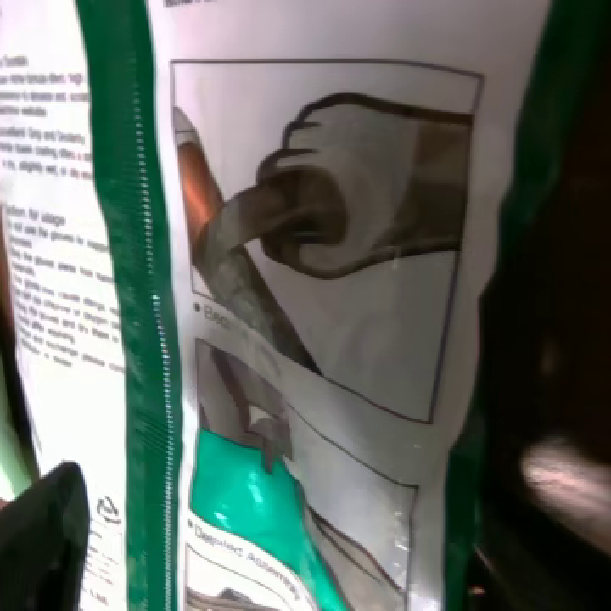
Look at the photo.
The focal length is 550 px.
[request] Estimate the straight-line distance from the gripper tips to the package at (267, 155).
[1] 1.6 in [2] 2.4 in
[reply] 2
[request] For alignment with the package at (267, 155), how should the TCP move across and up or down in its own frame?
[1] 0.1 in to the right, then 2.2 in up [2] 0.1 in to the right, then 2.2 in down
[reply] 1
